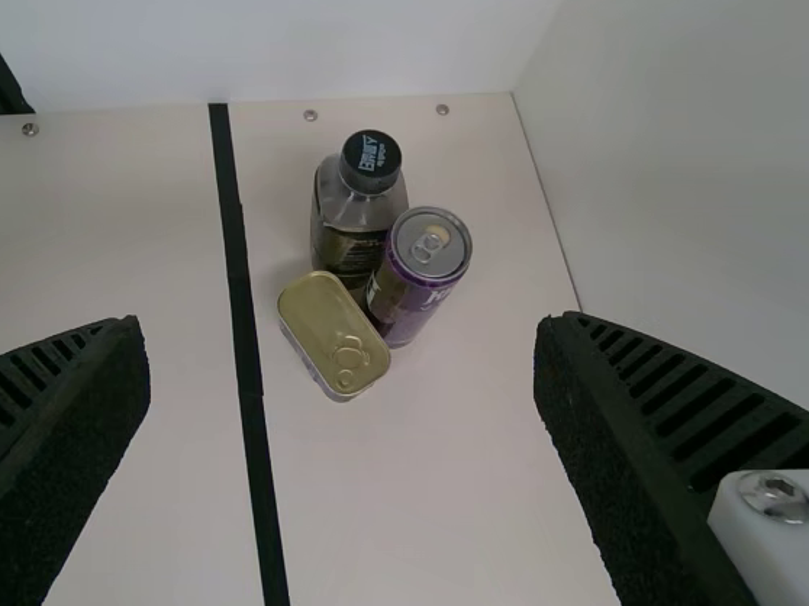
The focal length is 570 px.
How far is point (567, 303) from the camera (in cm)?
54.4
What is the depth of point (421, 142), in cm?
58.3
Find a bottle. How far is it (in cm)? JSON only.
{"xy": [360, 192], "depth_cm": 37.8}
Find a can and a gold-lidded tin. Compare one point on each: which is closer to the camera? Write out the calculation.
Can: pixel (428, 251), depth ≈ 36.6 cm
Gold-lidded tin: pixel (344, 353), depth ≈ 43.9 cm
Compare the depths: 36.6 < 43.9
Closer: can
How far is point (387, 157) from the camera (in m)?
0.370
